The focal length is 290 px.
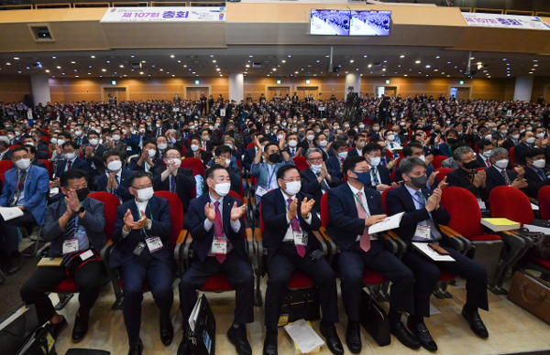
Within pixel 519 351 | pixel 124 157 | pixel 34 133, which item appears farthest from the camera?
pixel 34 133

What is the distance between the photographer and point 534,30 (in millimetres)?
14070

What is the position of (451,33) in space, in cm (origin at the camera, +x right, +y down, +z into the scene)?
(833, -681, 1367)

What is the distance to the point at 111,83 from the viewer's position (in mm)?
26891

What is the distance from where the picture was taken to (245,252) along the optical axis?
2498 millimetres

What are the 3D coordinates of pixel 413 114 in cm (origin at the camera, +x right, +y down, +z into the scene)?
(738, -334, 1541)

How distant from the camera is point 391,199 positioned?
2676 millimetres

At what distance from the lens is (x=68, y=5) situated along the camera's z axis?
13852mm

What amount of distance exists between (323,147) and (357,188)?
332cm

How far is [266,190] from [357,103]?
11.7 metres

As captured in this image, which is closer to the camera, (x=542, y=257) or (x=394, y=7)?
(x=542, y=257)

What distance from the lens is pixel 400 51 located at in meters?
15.5

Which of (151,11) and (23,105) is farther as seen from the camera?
(23,105)

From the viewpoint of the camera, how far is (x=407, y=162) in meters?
2.66

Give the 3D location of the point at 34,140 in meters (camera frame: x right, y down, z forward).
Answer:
(-5.69, -0.88, 6.86)

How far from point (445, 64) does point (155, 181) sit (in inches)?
866

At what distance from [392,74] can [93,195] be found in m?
27.7

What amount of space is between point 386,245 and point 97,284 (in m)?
2.40

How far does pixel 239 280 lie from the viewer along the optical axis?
224 centimetres

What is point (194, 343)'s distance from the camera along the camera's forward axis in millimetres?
1877

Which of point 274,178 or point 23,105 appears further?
point 23,105

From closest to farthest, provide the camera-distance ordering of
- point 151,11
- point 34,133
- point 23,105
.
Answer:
point 34,133, point 151,11, point 23,105

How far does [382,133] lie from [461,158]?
4.39m
